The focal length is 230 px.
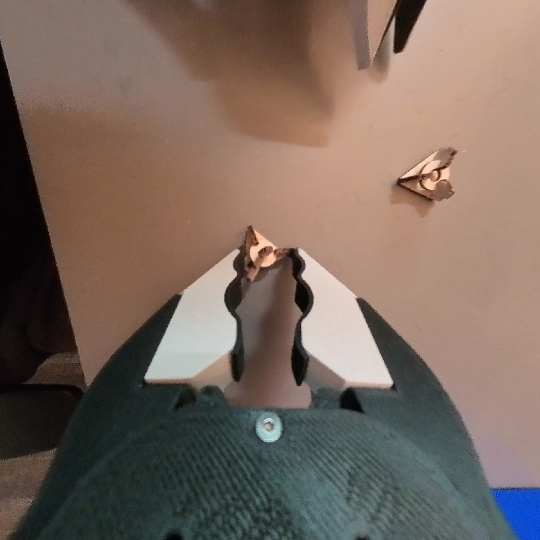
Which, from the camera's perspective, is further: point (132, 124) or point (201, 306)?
point (132, 124)

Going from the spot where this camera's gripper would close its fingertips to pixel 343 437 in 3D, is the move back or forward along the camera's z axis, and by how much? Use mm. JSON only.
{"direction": "back", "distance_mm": 104}

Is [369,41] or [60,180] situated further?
[60,180]

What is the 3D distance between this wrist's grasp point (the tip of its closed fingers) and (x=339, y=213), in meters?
0.053

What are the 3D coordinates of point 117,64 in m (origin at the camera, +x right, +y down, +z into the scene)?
(-0.087, -0.117, 0.130)

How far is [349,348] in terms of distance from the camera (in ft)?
0.236

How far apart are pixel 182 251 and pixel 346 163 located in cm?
12.4

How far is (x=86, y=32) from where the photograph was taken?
0.125 meters

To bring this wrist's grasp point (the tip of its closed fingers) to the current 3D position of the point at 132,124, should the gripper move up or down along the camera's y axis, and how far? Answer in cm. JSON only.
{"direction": "up", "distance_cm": 7.4}

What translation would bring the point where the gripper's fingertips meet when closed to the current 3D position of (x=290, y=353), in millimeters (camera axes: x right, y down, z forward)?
(16, 81, 27)

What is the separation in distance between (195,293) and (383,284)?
13.7 cm

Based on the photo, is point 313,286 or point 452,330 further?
point 452,330

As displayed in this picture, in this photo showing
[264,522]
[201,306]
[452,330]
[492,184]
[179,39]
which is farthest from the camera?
[452,330]

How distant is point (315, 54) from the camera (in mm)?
132

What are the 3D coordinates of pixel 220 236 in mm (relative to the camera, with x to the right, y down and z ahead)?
(-34, -23, 156)

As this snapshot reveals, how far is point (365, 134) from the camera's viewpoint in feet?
0.470

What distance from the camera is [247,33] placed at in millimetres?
128

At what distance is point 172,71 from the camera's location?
0.132m

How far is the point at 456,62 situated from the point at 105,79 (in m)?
0.207

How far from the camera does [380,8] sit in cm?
9.1

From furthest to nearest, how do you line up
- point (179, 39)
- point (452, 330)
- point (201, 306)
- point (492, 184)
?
1. point (452, 330)
2. point (492, 184)
3. point (179, 39)
4. point (201, 306)

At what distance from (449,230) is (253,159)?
14.5 cm

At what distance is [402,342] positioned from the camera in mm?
74

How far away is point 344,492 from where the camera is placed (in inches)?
1.62

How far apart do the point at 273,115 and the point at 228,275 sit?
0.345 ft

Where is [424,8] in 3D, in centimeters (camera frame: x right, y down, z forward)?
(8.7, -14.8, 12.8)

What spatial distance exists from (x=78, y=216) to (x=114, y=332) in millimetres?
85
